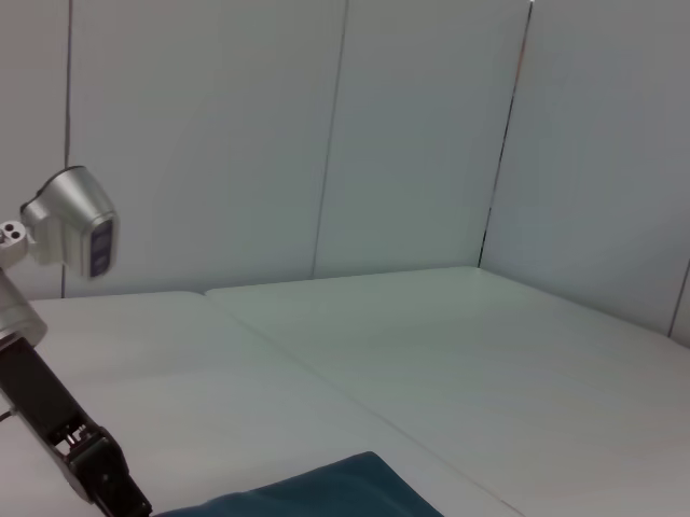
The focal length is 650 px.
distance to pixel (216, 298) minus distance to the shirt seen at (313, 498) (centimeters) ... 42.1
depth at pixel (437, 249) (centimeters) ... 125.3
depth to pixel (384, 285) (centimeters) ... 110.6
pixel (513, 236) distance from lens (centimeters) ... 125.3
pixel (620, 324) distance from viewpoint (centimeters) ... 106.4
